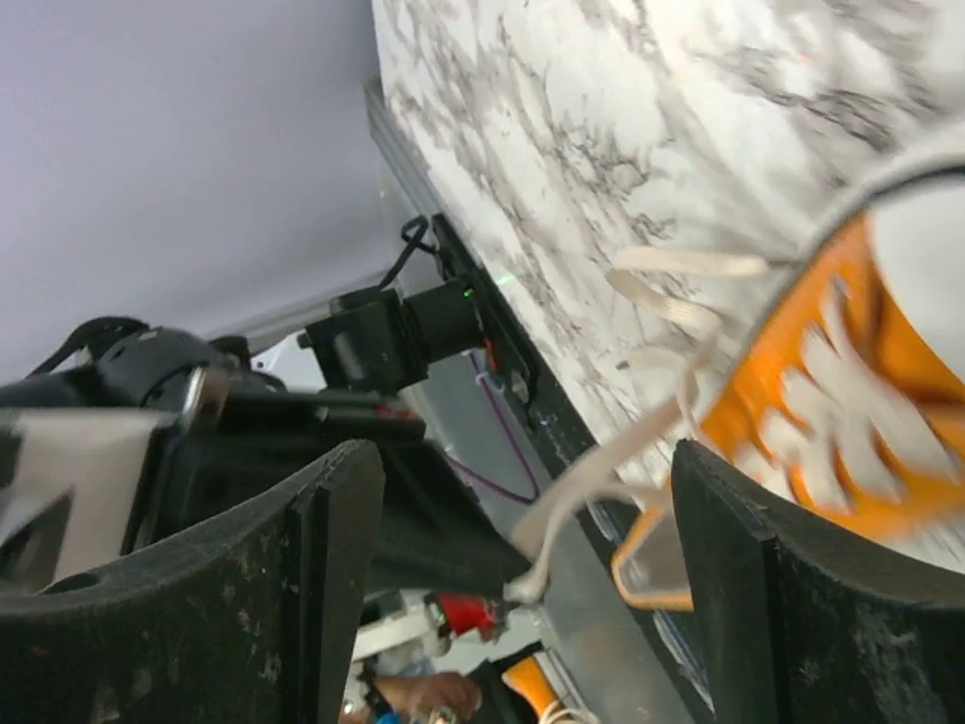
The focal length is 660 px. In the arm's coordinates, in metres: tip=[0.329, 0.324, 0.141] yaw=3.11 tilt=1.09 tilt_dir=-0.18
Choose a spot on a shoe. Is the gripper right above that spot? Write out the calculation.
Shoe: pixel (955, 380)
Going straight down, the gripper lands at: (805, 333)
Offset right in the image ≈ 0.041 m
Offset up in the image ≈ 0.018 m (measured in the arm's xy plane; from this camera angle, the point appears below the landing spot)
Image right, in the arm's axes = (cos(yaw), sin(yaw)) = (cos(3.11), sin(3.11)) = (-1.000, 0.032)
Image up, in the arm's axes = (-sin(yaw), cos(yaw)) = (-0.032, -1.000)
Move = offset right * image right + offset up * image up = 0.041 * (-1.000, 0.032) + 0.018 * (-0.032, -1.000) = (-0.042, -0.017) m
Target = tip + move = (0.329, 0.324) + (-0.042, -0.017) = (0.287, 0.307) m
Length of the move = sqrt((-0.042)^2 + (-0.017)^2) = 0.045 m
Lined up (within 0.02 m)? 0.045 >= 0.02, so no
